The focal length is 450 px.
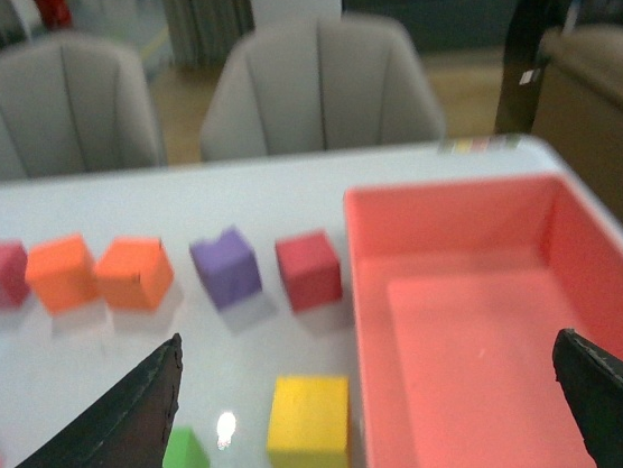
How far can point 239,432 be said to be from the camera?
15.73 inches

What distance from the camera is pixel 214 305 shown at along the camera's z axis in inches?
20.57

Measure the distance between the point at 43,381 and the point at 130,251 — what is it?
0.533 ft

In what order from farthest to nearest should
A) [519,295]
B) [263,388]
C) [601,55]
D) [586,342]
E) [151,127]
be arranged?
[601,55] → [151,127] → [519,295] → [263,388] → [586,342]

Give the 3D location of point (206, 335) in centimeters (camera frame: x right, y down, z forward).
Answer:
(-11.7, 11.3, 49.5)

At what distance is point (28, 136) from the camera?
97.0cm

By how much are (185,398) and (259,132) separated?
638mm

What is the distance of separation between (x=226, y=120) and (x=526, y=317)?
25.34 inches

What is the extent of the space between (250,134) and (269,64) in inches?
5.79

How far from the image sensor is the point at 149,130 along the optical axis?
90.7cm

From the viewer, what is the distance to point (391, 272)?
1.766 feet

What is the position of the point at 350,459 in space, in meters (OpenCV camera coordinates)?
(0.030, 0.178, 0.346)

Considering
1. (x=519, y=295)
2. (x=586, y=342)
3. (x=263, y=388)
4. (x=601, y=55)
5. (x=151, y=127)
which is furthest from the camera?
(x=601, y=55)

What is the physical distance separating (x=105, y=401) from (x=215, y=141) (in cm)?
81.8

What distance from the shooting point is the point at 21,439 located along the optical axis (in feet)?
1.356

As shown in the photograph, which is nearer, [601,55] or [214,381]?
[214,381]

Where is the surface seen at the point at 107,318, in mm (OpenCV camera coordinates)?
(-243, 100, 527)

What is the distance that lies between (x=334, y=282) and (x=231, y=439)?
18.9cm

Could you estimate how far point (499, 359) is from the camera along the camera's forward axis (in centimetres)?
43.2

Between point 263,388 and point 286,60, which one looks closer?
point 263,388

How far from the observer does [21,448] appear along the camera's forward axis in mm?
406

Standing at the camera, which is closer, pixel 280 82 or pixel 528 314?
pixel 528 314

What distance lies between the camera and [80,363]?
0.479 m
